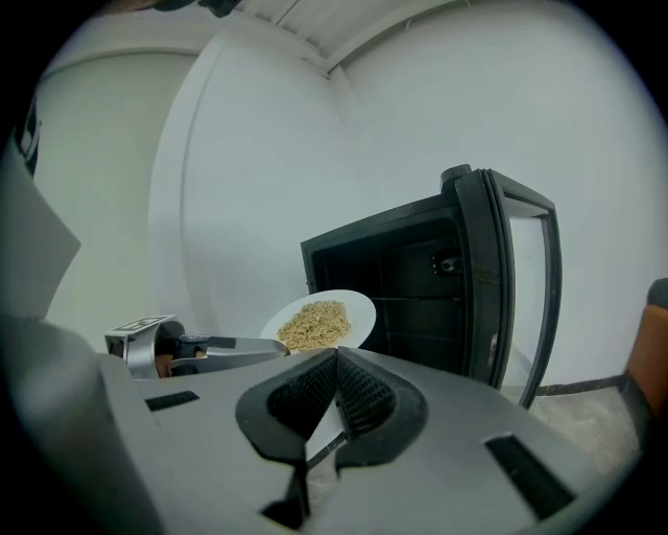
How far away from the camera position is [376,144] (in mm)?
852

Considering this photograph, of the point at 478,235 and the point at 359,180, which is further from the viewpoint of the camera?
the point at 359,180

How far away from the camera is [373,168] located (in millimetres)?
890

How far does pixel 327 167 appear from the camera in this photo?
0.745 metres

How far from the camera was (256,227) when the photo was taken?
0.494 meters

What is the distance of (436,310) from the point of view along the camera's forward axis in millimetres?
474

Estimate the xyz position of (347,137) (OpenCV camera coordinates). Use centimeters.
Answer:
(7.5, -88.1, 89.2)

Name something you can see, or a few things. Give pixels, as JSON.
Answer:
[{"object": "plate", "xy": [355, 306]}]

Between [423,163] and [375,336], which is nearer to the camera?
[375,336]

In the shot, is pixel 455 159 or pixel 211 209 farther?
pixel 455 159

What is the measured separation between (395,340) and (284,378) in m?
0.631

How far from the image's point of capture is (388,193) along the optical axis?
849 millimetres

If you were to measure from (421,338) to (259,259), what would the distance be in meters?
0.638

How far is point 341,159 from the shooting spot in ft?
2.727

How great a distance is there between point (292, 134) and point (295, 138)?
0.089ft

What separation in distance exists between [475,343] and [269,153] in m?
0.811

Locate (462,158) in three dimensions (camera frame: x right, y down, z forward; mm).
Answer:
(631, -543, 564)

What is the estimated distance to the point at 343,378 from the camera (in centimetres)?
9.3
